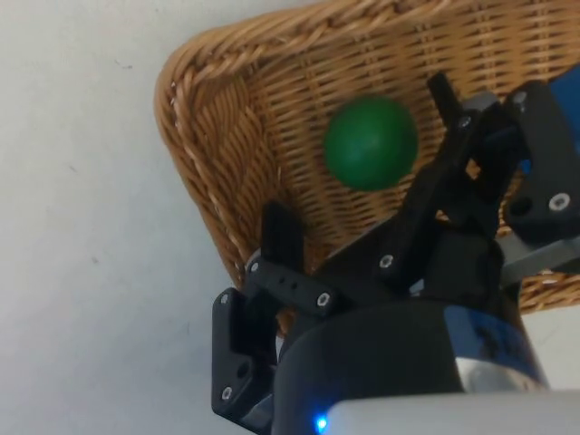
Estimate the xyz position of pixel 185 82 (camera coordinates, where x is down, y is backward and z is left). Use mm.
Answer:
(-54, -207, 40)

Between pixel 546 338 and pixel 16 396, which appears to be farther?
pixel 16 396

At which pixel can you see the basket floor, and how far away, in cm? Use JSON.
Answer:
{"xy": [227, 118], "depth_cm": 25.0}

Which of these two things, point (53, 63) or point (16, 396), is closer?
point (53, 63)

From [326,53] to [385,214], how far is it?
10.0 cm

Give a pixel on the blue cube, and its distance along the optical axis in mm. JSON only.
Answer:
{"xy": [566, 86], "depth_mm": 254}

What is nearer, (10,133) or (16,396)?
(10,133)

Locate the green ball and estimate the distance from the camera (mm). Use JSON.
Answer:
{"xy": [370, 141], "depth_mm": 236}

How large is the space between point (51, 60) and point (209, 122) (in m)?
0.095

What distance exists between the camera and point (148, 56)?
26.9 cm

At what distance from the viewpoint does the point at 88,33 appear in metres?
0.262

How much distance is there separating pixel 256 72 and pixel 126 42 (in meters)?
0.064

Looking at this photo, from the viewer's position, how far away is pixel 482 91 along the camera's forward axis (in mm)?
268

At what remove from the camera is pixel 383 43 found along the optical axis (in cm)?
25.4

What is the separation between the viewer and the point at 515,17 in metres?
0.248

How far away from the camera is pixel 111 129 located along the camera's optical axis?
29.4cm

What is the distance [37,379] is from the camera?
43.3 centimetres

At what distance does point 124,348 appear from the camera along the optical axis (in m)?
0.410

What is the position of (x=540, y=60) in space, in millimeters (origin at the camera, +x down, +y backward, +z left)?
(-78, -260, -116)
